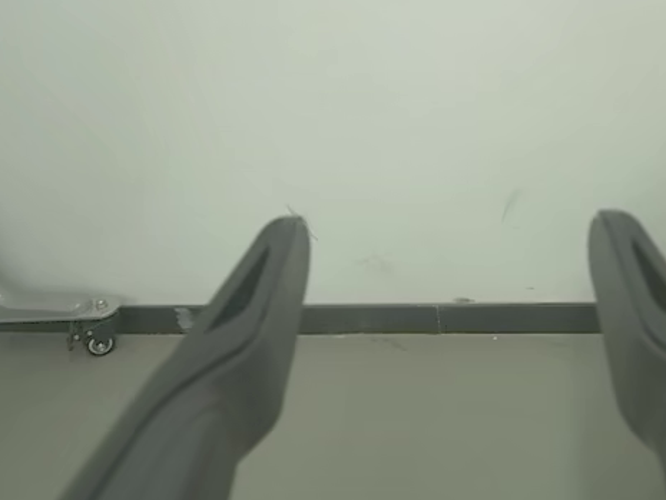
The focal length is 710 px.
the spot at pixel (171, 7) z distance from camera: 0.82 meters
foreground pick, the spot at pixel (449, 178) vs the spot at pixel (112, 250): the spot at pixel (449, 178)
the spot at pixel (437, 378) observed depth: 0.89 meters
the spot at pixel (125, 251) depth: 1.03 meters
